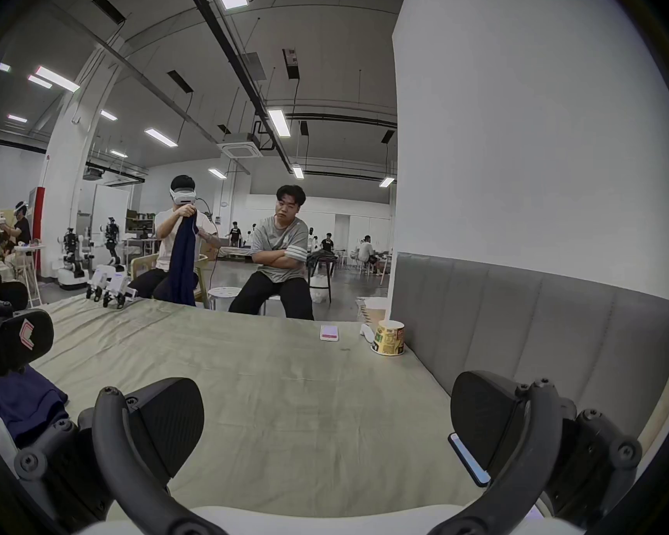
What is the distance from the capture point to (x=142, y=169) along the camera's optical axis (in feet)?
23.035

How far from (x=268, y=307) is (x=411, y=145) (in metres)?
1.466

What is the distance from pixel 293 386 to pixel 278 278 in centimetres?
108.7

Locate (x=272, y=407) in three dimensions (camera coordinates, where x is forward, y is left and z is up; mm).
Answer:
(440, 142, -329)

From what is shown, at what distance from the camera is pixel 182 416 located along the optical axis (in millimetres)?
65

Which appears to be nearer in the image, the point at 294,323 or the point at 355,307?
the point at 294,323

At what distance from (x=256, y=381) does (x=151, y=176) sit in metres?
11.536

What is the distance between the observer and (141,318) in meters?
0.735

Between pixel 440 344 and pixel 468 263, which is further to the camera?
pixel 440 344

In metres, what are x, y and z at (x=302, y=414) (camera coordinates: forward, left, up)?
(0.432, 0.071, -0.337)

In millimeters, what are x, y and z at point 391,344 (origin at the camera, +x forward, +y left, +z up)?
(767, -211, -281)

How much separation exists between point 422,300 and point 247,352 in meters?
0.651

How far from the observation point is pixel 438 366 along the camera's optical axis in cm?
60.0

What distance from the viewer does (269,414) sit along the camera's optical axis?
414 millimetres

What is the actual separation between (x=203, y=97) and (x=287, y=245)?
267.95 inches

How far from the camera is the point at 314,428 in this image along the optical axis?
1.287 ft

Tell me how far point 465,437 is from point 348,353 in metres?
0.742

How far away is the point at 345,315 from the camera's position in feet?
9.747

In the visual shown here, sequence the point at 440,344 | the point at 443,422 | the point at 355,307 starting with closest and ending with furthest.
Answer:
1. the point at 443,422
2. the point at 440,344
3. the point at 355,307

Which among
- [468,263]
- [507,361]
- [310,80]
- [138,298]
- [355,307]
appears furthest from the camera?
[310,80]

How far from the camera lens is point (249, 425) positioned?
369mm

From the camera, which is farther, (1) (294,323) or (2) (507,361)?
(1) (294,323)

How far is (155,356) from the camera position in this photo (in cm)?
50.9
